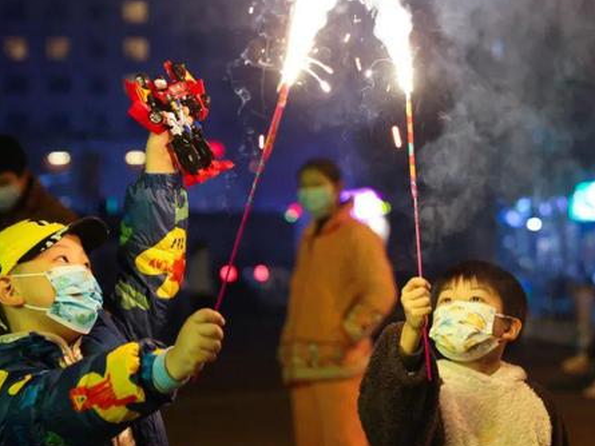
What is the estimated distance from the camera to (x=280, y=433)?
10.5 metres

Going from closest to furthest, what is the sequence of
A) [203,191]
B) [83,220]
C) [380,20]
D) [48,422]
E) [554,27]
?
1. [48,422]
2. [83,220]
3. [380,20]
4. [203,191]
5. [554,27]

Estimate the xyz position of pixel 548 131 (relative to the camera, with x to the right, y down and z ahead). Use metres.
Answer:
(2.03, -0.74, 8.88)

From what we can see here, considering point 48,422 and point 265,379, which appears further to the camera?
point 265,379

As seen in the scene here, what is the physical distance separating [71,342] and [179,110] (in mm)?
774

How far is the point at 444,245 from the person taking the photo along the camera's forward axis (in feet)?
15.5

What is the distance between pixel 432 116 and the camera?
4.60 meters

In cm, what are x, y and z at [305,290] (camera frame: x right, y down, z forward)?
(4, 38, 617)

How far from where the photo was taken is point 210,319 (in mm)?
2550

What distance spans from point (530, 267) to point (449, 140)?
21.4 metres

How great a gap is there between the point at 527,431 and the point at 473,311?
14.8 inches

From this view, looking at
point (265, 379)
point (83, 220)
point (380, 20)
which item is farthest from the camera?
point (265, 379)

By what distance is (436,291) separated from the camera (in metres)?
3.43

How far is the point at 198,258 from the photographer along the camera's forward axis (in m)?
14.4

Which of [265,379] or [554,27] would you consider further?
[265,379]

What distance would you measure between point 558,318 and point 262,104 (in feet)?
53.2

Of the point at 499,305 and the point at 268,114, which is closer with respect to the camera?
the point at 499,305

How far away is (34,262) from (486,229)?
492cm

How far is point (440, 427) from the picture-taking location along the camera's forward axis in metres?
3.11

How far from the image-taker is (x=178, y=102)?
10.9ft

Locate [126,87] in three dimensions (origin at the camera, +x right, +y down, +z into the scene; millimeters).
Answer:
(-509, -404, 3263)

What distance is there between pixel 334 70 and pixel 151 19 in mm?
55704

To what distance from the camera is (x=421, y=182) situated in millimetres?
4471
